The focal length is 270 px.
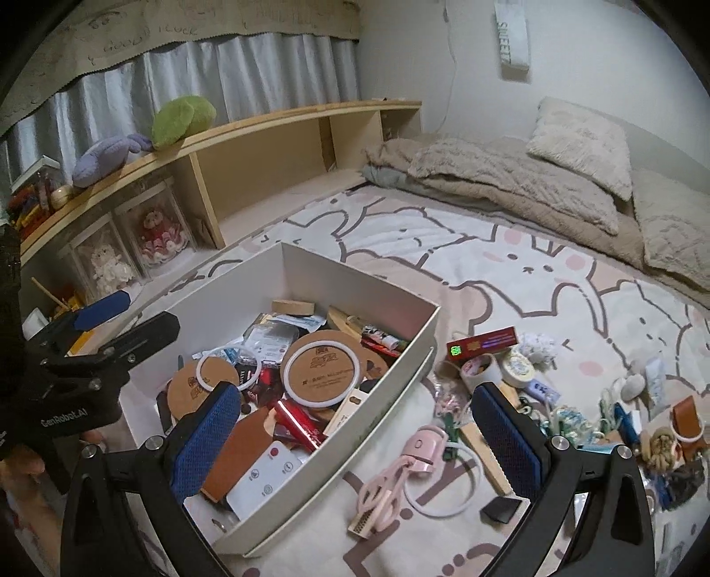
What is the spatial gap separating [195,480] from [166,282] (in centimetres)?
60.9

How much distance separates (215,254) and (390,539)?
632 millimetres

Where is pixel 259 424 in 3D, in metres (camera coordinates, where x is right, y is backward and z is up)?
(-0.095, -0.237, -0.116)

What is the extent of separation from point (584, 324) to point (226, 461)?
53.9 centimetres

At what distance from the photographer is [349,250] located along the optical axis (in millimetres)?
587

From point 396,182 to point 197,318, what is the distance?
29.06 inches

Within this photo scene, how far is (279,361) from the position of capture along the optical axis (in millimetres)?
323

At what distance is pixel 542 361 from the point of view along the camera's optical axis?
308 millimetres

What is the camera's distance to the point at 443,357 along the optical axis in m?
0.361

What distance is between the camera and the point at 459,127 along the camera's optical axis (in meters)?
0.960

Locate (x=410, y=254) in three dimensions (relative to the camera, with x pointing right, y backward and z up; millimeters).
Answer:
(110, -560, 108)

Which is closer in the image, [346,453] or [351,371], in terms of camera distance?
[346,453]

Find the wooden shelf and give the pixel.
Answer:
(284,120)

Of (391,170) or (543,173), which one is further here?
(391,170)

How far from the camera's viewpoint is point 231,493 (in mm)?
186

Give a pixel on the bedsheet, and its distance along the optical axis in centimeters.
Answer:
[487,249], 55.4 centimeters

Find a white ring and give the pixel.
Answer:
(447, 488)

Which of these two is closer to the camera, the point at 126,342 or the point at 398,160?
the point at 126,342

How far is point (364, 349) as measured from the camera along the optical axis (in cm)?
30.8

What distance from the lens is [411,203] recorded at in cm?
73.2
